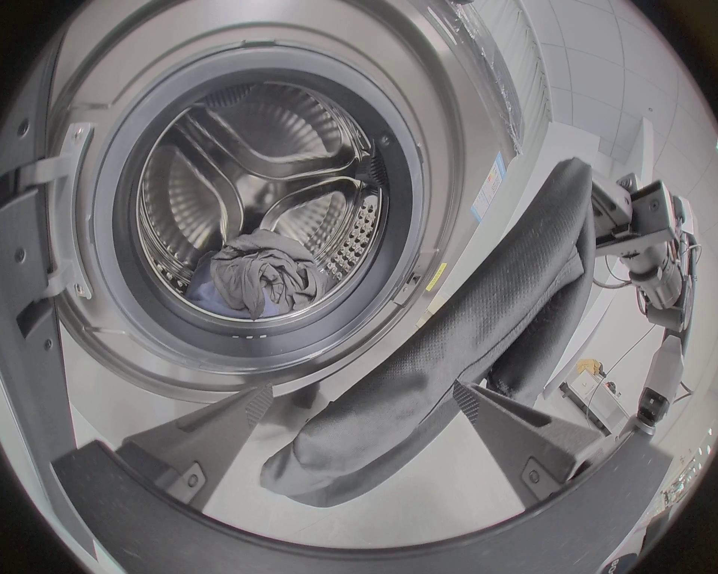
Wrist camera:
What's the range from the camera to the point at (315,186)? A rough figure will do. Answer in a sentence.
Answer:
The depth is 41 cm.
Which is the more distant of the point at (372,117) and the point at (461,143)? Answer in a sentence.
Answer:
The more distant is the point at (461,143).
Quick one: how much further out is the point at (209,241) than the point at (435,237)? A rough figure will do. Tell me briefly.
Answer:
About 8 cm.
